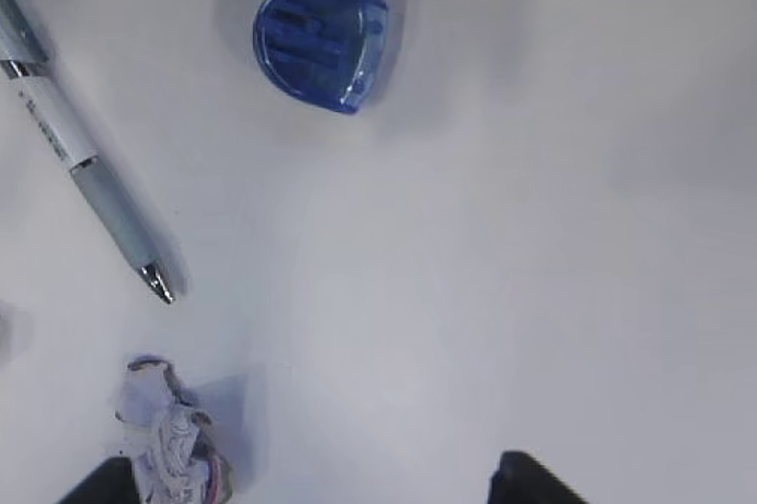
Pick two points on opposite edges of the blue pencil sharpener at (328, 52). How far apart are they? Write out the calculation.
Real span ~ 4.0 cm
Opposite edges: (255, 52), (382, 52)
Apparent span = 382 - 255 = 127 px
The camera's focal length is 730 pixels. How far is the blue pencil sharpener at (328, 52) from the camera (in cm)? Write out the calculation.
Depth = focal length * real span / apparent span = 730 * 4.0 / 127 = 23.0 cm
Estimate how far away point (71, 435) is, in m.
0.286
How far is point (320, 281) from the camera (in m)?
0.266
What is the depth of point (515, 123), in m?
0.249
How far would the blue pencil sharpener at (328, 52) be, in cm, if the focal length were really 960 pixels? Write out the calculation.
Depth = focal length * real span / apparent span = 960 * 4.0 / 127 = 30.2 cm
